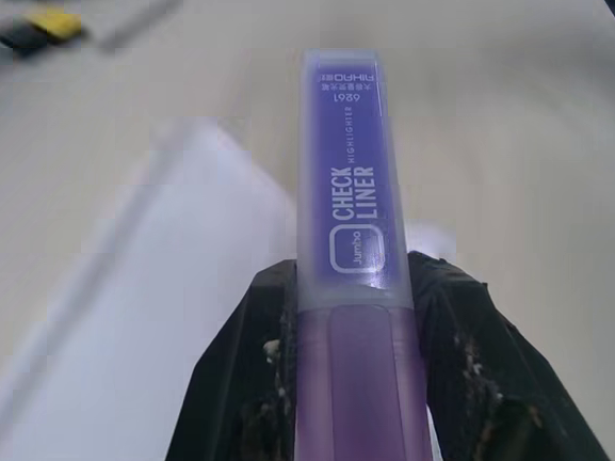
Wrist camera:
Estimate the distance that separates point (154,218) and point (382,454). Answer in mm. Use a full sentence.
In the real scene, point (154,218) and point (382,454) are separated by 236 mm, point to point.

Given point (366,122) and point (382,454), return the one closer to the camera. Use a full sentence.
Comparing point (366,122) and point (382,454), the smaller distance from the camera belongs to point (382,454).

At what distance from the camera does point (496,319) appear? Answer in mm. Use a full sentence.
Seen from the camera, point (496,319) lies at a depth of 67 mm.

